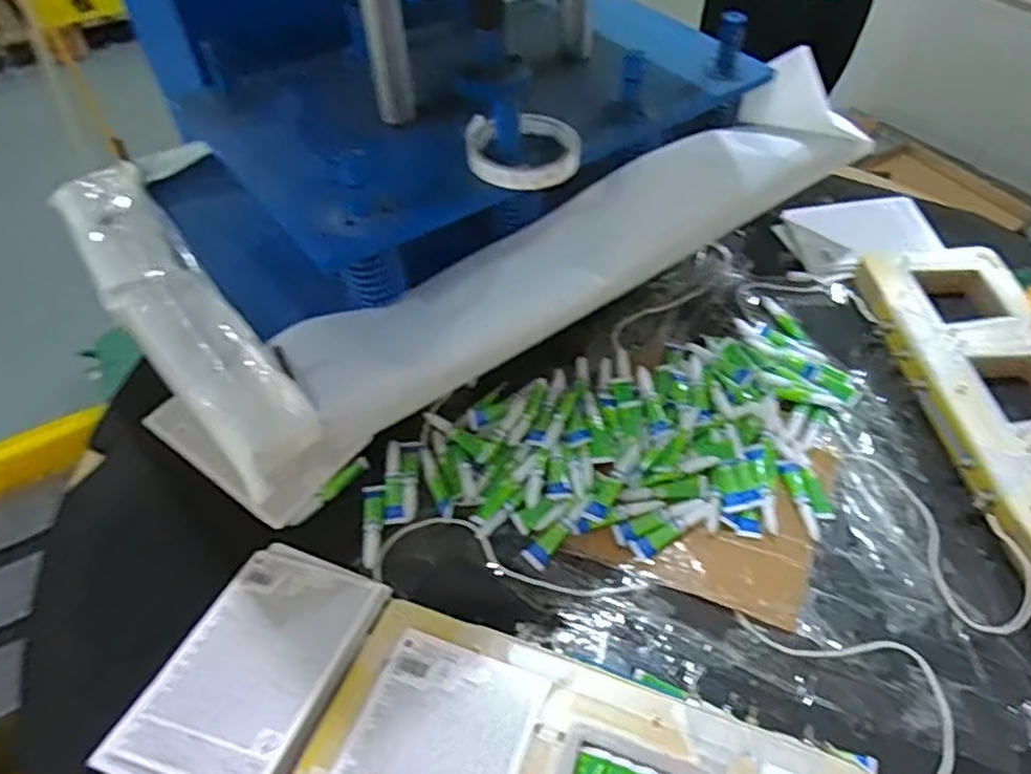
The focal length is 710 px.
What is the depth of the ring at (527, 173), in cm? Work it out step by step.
Opposite edges: (465, 152), (581, 152)
Actual size ≈ 9.5 cm
Size in the image = 581 - 465 = 116 px
Distance from the camera = focal length * actual size / size in the image = 710 * 9.5 / 116 = 58.1 cm
